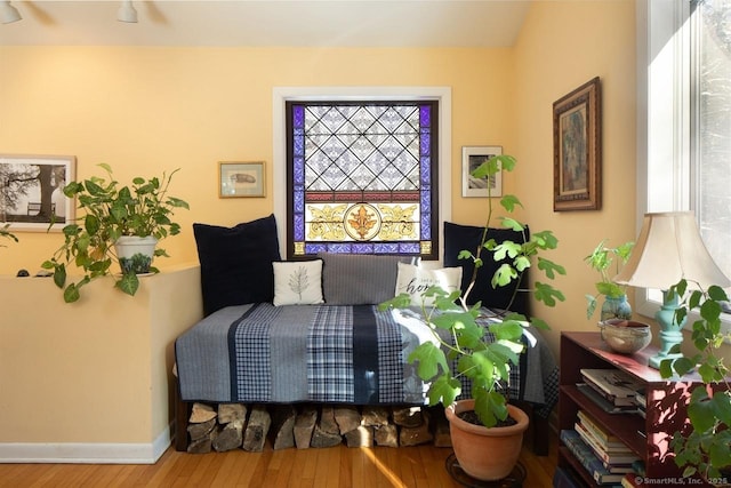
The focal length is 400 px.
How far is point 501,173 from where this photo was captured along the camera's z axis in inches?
118

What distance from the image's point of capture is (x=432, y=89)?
118 inches

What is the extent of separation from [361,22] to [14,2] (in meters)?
2.34

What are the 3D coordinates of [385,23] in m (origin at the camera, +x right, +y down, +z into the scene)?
(0.14, -1.54, 2.82)

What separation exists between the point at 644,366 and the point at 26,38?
4.15 metres

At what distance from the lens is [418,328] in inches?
83.0

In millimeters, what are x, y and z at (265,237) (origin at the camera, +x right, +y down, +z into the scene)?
(-700, -48, 2834)

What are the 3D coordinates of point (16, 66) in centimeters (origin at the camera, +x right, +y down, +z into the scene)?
(-257, -130, 298)

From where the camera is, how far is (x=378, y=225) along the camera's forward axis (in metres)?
3.12

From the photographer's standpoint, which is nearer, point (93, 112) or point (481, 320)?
point (481, 320)

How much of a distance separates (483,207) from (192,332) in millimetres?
2121

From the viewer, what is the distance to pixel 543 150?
99.9 inches

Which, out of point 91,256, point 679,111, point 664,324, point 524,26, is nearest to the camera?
point 664,324

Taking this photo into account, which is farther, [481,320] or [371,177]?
[371,177]

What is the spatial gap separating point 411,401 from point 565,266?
44.6 inches

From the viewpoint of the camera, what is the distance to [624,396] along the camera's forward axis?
1393 mm

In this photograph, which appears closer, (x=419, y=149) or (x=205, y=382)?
(x=205, y=382)

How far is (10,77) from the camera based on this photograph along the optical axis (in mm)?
2980

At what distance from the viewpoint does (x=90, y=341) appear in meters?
1.98

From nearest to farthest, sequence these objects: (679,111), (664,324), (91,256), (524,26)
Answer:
(664,324), (679,111), (91,256), (524,26)

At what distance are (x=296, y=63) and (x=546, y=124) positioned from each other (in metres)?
1.80

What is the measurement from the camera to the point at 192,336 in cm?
207

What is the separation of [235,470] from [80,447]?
2.58 ft
